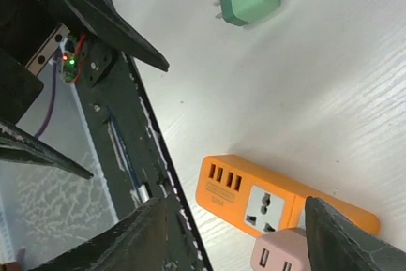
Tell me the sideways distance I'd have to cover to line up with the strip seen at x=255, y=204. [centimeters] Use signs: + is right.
1.6
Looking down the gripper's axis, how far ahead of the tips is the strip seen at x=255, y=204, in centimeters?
9.6
